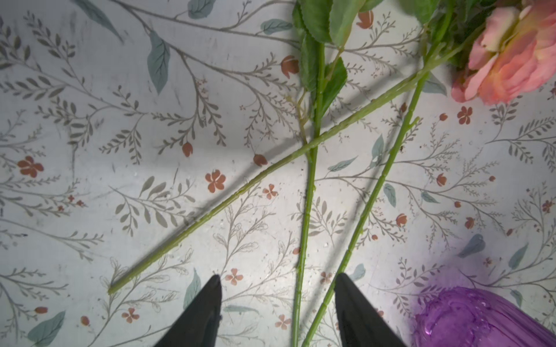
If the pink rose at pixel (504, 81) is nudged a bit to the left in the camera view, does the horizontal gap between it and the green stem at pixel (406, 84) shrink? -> yes
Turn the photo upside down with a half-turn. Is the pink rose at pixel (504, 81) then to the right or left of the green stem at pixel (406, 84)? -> left
